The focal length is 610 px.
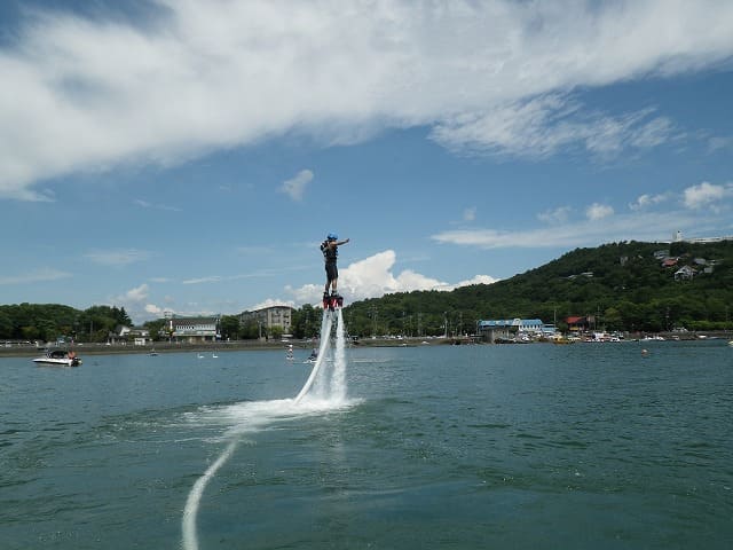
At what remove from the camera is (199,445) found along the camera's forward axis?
21562 mm

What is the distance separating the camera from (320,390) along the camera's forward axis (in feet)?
126

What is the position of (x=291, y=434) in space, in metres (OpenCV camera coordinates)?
(-2.85, 6.07, 23.19)

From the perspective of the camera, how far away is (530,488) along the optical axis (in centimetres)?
1579

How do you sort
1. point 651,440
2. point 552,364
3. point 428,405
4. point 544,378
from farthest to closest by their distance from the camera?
point 552,364 → point 544,378 → point 428,405 → point 651,440

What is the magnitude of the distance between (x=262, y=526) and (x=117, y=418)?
68.1ft

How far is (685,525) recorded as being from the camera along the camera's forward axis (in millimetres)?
13000

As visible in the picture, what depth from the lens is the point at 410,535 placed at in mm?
12062

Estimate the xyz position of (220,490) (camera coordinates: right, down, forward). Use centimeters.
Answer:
(-369, 546, 1543)

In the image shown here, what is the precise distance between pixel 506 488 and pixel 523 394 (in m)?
24.7

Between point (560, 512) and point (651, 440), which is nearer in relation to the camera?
point (560, 512)

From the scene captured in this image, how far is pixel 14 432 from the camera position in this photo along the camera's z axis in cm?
2694

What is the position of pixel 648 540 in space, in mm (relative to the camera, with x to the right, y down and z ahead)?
(5596, 5256, 12102)

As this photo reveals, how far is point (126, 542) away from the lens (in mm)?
11789

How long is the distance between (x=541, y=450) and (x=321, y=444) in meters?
7.53

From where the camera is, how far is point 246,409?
104 ft

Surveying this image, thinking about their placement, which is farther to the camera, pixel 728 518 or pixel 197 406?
pixel 197 406

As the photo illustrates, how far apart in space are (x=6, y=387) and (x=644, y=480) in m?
55.2

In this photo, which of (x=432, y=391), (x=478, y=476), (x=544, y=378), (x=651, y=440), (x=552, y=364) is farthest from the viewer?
(x=552, y=364)

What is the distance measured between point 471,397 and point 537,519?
83.2 feet

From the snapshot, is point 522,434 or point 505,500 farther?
point 522,434

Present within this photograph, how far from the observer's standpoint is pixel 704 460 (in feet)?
62.7

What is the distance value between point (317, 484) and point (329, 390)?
2381cm
